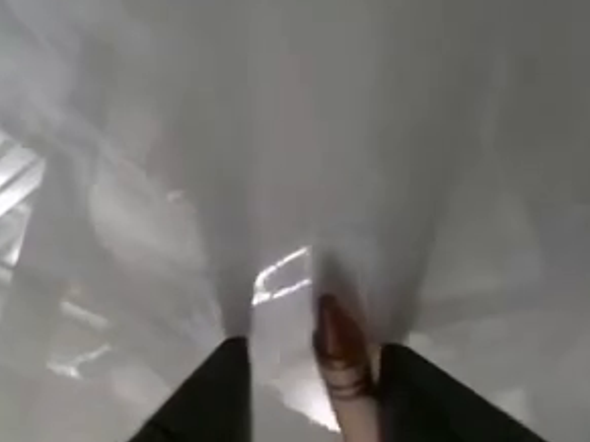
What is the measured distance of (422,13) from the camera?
0.216 feet

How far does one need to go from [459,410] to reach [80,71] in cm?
5.8

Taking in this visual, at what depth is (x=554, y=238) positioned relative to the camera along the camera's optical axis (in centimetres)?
9.1

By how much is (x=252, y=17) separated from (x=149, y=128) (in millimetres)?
19

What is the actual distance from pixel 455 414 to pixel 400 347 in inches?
0.89

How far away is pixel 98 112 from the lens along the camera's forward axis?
0.075 meters

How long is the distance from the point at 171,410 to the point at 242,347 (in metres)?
0.024

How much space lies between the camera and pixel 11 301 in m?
0.103

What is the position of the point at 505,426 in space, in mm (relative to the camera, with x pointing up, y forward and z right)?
(-23, 73, 24)

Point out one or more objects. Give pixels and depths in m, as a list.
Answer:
- brown-red crayon (343, 380): 0.109 m

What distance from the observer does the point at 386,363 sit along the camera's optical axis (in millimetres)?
95

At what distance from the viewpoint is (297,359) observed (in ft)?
0.375

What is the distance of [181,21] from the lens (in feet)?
0.218

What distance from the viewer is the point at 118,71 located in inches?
2.77

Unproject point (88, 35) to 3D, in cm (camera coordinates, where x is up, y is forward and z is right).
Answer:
(1.9, 6.8, -2.2)
